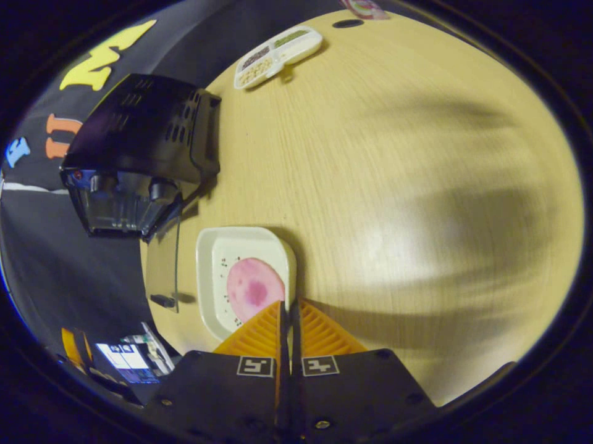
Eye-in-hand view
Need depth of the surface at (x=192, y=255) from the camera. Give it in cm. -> 27.4 centimeters
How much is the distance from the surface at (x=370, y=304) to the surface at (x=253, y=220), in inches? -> 5.2 inches
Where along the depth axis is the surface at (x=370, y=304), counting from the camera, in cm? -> 11.1 centimeters
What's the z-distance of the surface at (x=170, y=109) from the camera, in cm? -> 18.2 centimeters
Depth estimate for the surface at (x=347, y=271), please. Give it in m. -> 0.124 meters
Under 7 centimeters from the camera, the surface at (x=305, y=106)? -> Nope
